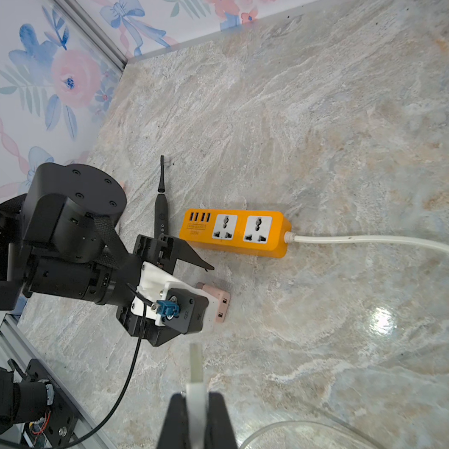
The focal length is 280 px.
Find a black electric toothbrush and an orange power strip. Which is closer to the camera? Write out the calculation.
Black electric toothbrush: at (160, 215), depth ~ 49.1 cm
Orange power strip: at (236, 231), depth ~ 38.0 cm
Compare the depths: 38.0 < 49.1
Answer: orange power strip
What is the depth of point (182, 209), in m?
0.49
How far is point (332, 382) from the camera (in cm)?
29.6
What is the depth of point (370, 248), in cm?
31.3
